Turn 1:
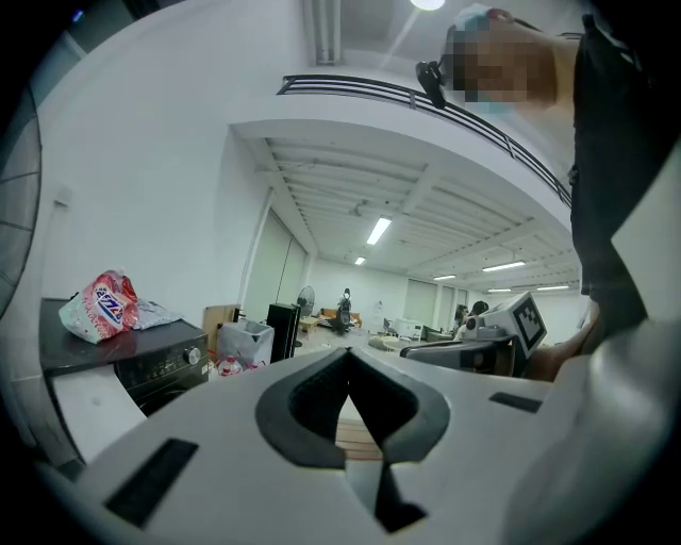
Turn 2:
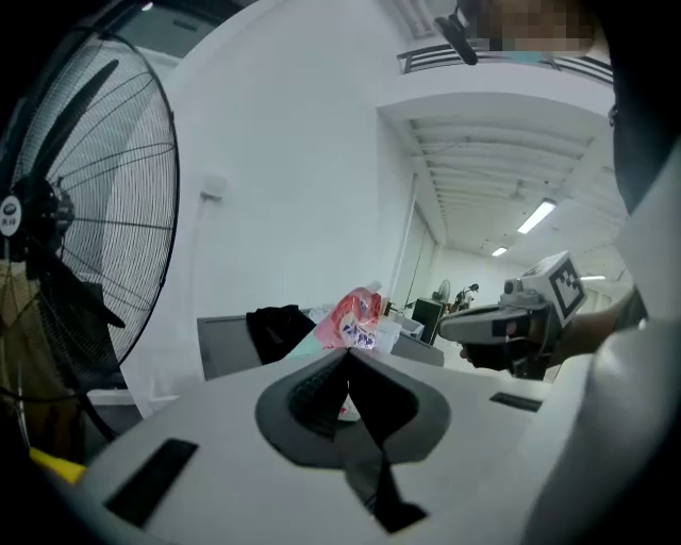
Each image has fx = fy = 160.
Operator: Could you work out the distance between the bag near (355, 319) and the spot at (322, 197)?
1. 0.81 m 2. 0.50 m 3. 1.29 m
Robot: 1
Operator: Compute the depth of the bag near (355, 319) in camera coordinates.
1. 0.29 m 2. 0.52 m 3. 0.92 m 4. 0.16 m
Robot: 1
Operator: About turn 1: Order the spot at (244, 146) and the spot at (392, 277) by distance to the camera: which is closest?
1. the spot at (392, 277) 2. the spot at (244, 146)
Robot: 2
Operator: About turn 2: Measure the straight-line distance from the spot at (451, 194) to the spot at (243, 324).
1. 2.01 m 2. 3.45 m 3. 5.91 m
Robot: 2
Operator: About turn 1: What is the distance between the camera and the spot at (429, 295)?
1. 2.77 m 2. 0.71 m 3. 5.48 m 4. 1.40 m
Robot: 3
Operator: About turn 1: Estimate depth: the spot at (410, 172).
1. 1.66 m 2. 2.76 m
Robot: 1
